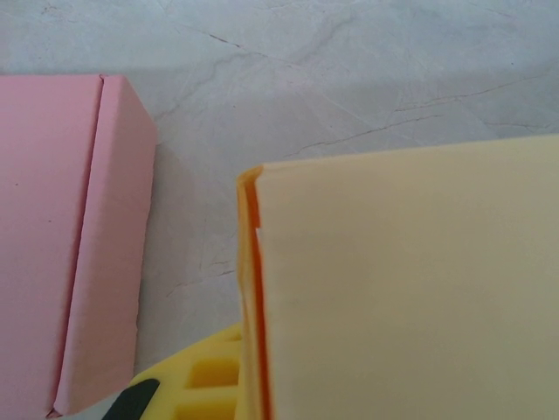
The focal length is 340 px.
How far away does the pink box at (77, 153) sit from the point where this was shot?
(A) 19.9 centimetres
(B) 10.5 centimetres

B

